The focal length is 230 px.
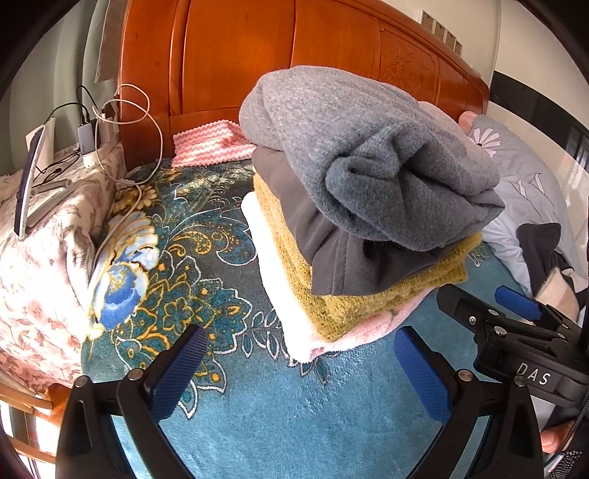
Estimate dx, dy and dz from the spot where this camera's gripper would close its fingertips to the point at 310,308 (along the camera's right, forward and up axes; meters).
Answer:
(0.010, 0.038, -0.002)

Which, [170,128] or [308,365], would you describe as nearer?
[308,365]

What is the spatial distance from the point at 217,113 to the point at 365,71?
42.4cm

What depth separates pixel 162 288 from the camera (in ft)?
0.696

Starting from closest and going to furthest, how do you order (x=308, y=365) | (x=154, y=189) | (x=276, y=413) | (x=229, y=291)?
(x=276, y=413), (x=308, y=365), (x=229, y=291), (x=154, y=189)

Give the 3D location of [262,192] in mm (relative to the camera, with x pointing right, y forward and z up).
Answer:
(-39, 245, 75)

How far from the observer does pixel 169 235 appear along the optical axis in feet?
0.868

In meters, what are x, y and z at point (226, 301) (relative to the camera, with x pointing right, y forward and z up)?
(-0.072, 0.220, -0.043)

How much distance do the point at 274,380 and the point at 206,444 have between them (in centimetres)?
8.3

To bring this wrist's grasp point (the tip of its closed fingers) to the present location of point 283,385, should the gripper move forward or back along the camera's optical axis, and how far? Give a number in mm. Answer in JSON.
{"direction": "forward", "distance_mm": 40}

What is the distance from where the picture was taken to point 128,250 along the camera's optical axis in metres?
0.233

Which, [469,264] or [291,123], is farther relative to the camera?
[469,264]

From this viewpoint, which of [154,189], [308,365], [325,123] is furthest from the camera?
[154,189]

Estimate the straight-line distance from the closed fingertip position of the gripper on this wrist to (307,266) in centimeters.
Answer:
4.8

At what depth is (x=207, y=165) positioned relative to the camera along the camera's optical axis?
417mm

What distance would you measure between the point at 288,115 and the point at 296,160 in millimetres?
25

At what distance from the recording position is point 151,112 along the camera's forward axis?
0.340m

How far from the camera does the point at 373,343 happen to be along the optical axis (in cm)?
21.2

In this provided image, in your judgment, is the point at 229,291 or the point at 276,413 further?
the point at 229,291

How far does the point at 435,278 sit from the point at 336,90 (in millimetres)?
191

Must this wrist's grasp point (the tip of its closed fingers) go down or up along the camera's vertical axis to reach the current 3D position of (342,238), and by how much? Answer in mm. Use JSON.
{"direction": "up", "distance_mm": 45}

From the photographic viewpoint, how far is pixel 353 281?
0.368 feet

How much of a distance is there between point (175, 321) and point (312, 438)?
0.535 feet

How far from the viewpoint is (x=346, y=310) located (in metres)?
0.138

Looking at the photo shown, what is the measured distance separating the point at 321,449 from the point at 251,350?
108 mm

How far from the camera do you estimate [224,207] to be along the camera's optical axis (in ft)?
1.067

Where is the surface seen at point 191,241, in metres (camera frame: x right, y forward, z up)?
(-0.136, 0.267, 0.024)
